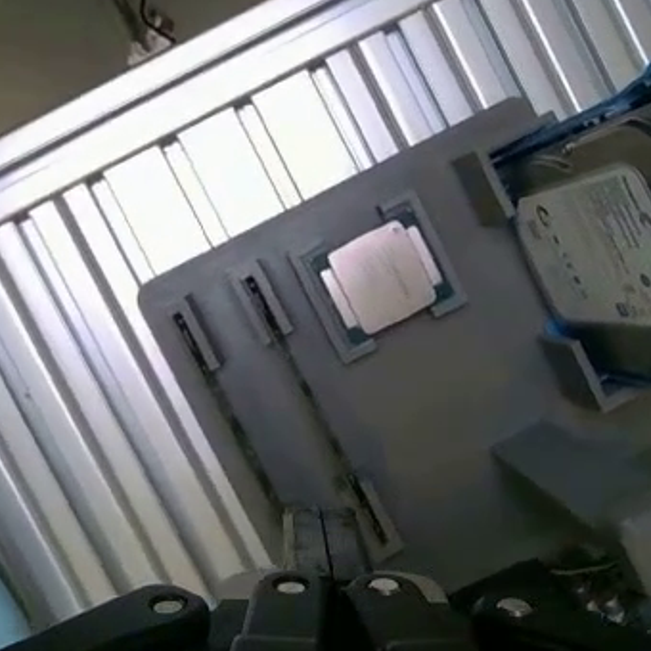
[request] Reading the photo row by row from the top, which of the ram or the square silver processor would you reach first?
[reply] the square silver processor
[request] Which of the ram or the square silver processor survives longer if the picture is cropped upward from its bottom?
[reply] the square silver processor
